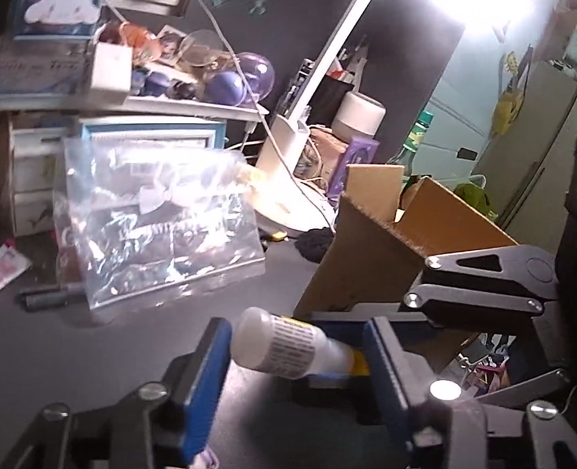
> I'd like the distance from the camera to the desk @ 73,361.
23.2 centimeters
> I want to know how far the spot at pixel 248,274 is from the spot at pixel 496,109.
237.6 centimeters
